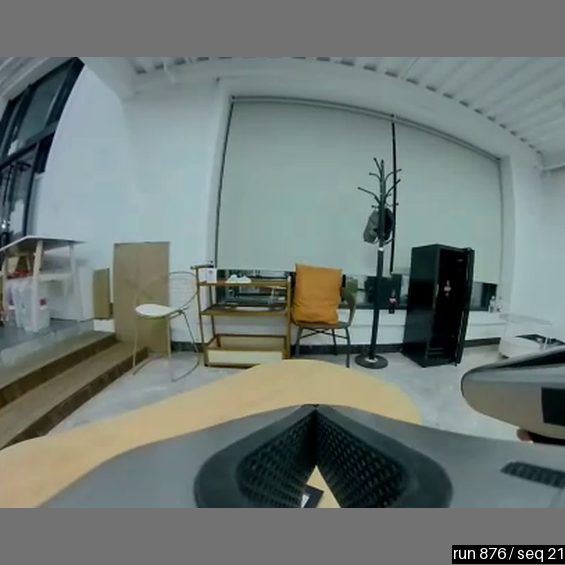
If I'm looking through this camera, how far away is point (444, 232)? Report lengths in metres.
Approx. 1.97 m
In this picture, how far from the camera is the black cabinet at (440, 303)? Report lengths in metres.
Approx. 1.56 m
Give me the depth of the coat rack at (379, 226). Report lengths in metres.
Approx. 1.61 m
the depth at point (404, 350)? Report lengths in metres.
Approx. 1.77 m
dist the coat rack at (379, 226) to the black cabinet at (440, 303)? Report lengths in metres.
Approx. 0.90 m
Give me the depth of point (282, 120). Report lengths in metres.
Approx. 1.96 m
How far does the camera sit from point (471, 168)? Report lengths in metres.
Approx. 1.91 m
